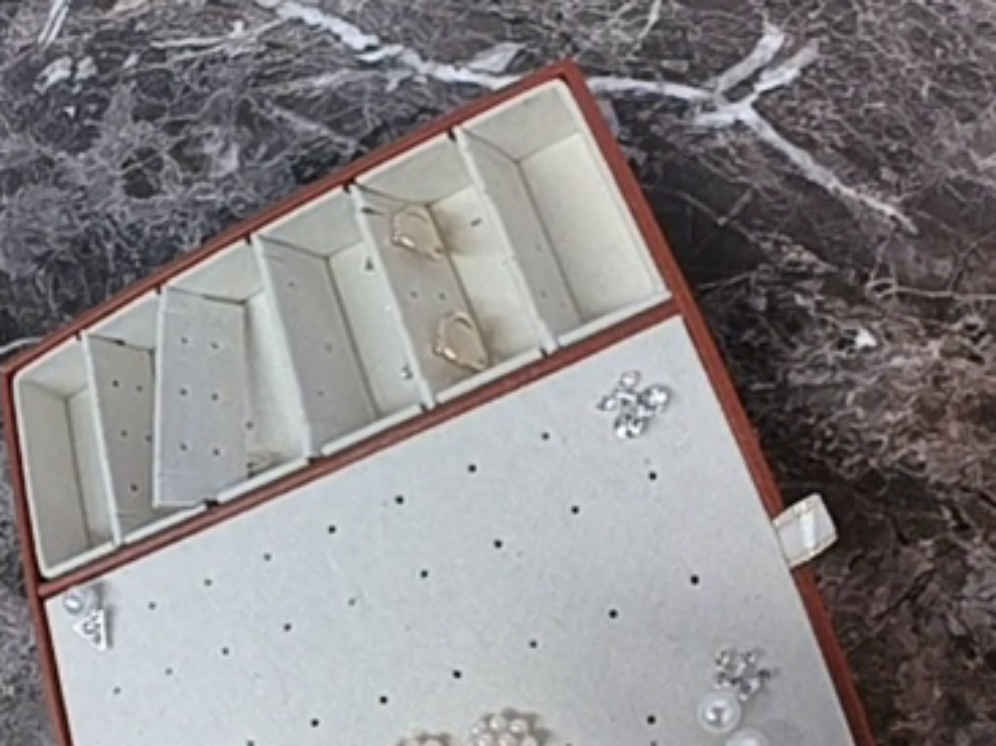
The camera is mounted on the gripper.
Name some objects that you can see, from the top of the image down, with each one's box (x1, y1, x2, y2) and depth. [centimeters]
1. gold ring: [389, 207, 446, 261]; 19.2 cm
2. gold ring: [430, 313, 490, 373]; 18.2 cm
3. silver crystal earring: [596, 370, 672, 438]; 15.5 cm
4. silver crystal earring: [60, 585, 112, 651]; 18.6 cm

